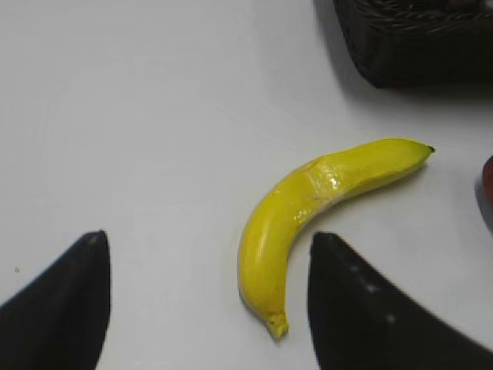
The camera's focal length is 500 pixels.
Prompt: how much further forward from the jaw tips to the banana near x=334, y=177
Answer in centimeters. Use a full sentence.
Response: Along where the gripper points, the separation between its tips and the banana near x=334, y=177 is 23.3 cm.

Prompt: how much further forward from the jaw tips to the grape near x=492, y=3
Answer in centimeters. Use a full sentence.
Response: Along where the gripper points, the separation between its tips and the grape near x=492, y=3 is 28.4 cm.

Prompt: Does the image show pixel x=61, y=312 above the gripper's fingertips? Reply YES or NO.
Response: NO.

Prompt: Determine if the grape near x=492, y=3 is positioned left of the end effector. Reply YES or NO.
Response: NO.

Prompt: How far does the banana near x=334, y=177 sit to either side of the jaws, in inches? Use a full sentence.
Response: The left/right gap between the gripper fingers and the banana near x=334, y=177 measures 3.7 in to the right.

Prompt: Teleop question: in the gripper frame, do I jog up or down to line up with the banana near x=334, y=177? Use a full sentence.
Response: To aim directly at the banana near x=334, y=177, the end effector must shift, in its own frame, down.

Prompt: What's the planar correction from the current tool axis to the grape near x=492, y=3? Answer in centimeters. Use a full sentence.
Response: The in-plane displacement from the gripper axis to the grape near x=492, y=3 amounts to 21.3 cm to the right and 3.4 cm up.

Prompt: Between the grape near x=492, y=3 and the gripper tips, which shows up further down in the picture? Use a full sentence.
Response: The gripper tips are further down in the picture.

